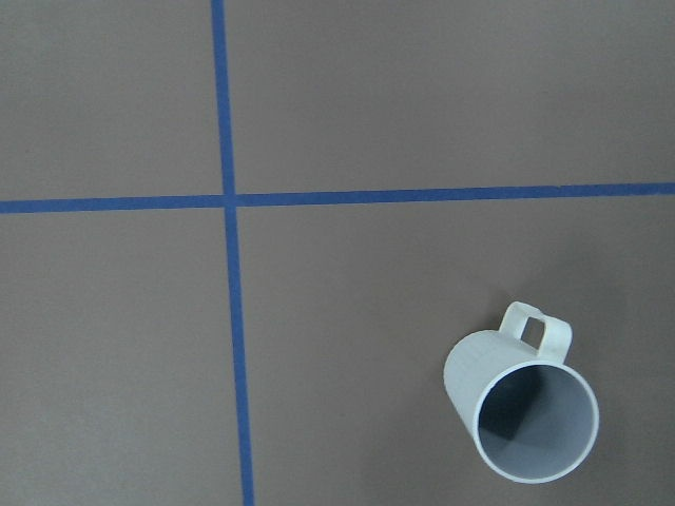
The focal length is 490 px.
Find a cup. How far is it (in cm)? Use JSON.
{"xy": [528, 411], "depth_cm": 38.7}
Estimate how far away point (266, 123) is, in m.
0.388
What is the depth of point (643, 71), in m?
0.392
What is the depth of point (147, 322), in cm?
39.9
